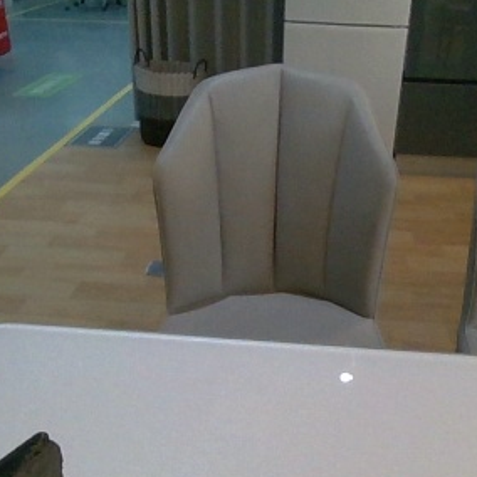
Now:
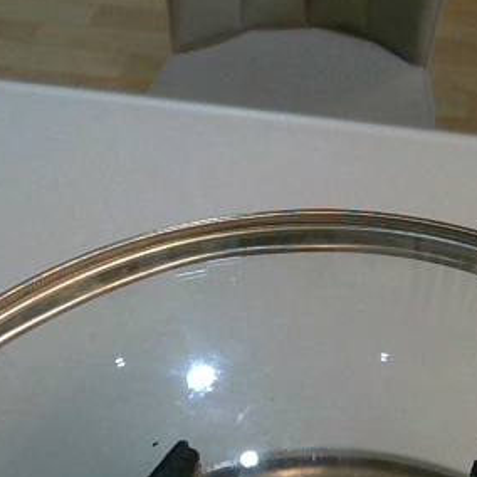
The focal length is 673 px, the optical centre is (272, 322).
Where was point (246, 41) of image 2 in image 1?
[227, 303]
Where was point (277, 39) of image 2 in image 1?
[253, 301]
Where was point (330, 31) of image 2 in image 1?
[294, 294]
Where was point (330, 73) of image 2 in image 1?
[299, 325]
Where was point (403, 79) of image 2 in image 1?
[358, 328]
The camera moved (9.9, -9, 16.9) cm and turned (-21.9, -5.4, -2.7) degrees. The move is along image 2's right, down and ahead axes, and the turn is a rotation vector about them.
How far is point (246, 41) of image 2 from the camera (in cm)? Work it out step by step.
Same point in image 1: (227, 303)
Lens distortion: small
Corrected for the turn = (227, 303) rotated by (21.9, 5.4, 2.7) degrees = (298, 29)
Disparity in x = 298 - 246 = 52 px
Pixels from centre = 298 - 272 = 26 px
Depth = (focal length * move right - pixels from centre * move ahead) / disparity = (673 * 9.9 - 26 * 16.9) / 52 = (6662.7 - 439.4) / 52 = 6223.3 / 52 = 119.7 cm
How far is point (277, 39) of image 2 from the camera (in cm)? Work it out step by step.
Same point in image 1: (253, 301)
Lens distortion: small
Corrected for the turn = (253, 301) rotated by (21.9, 5.4, 2.7) degrees = (326, 27)
Disparity in x = 326 - 277 = 49 px
Pixels from centre = 326 - 272 = 54 px
Depth = (focal length * move right - pixels from centre * move ahead) / disparity = (673 * 9.9 - 54 * 16.9) / 49 = (6662.7 - 912.6) / 49 = 5750.1 / 49 = 117.3 cm
